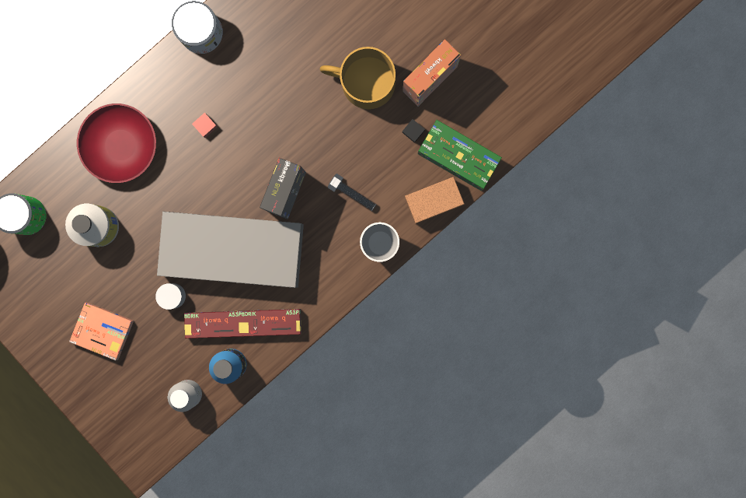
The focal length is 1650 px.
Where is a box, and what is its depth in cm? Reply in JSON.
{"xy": [101, 331], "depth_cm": 279.3}
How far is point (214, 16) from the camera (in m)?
2.720
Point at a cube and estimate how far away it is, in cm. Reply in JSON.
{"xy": [204, 125], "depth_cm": 279.6}
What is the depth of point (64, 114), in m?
3.666
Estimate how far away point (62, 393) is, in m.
2.822
